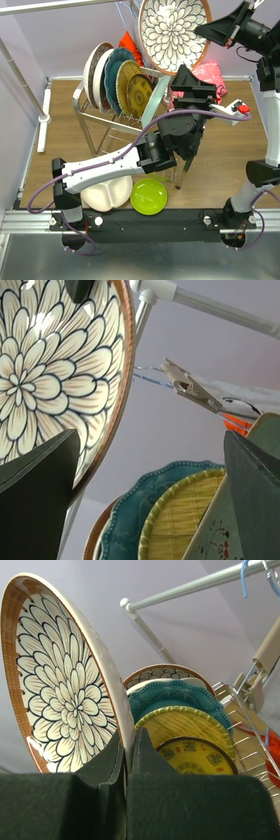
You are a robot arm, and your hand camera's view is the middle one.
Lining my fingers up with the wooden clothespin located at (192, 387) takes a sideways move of four centimetres to the right.
